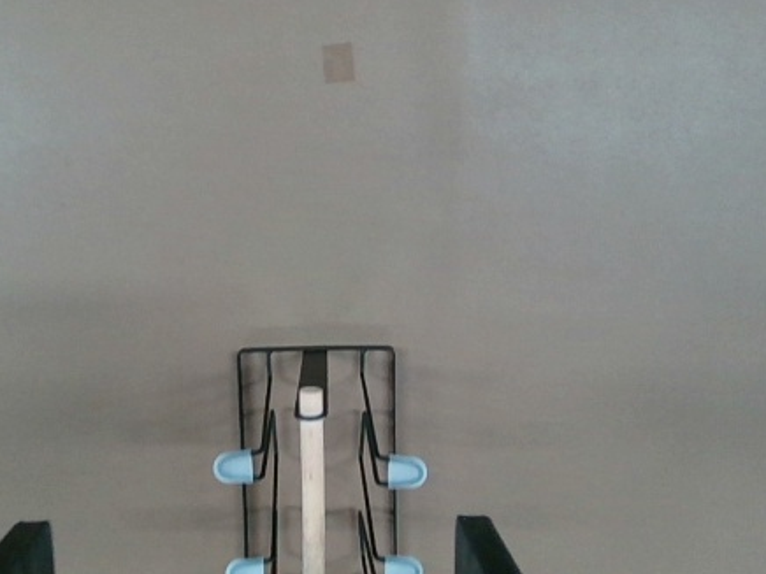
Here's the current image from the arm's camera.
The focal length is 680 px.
| holder pixel | (308, 513) |
